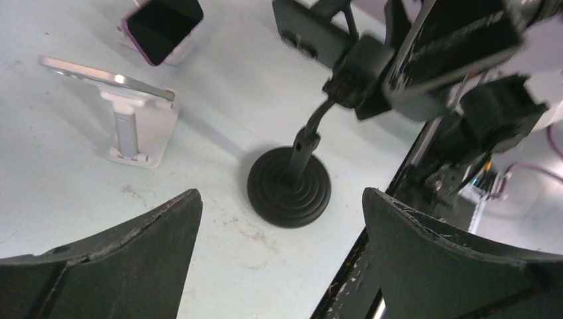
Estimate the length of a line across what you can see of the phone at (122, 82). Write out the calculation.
Physical size ≈ 14.6 cm
Edges: (39, 62), (175, 95)
Apparent size = sqrt((175 - 39)^2 + (95 - 62)^2) = 140 px
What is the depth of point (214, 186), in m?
0.376
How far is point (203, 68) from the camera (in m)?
0.468
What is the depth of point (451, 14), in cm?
17.3
